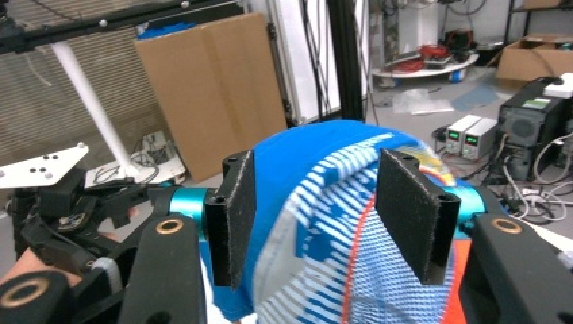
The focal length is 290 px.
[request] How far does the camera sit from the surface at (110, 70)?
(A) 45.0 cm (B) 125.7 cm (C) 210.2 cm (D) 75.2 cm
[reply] (C) 210.2 cm
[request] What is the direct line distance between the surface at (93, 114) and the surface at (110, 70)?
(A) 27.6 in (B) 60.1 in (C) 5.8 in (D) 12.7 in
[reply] (A) 27.6 in
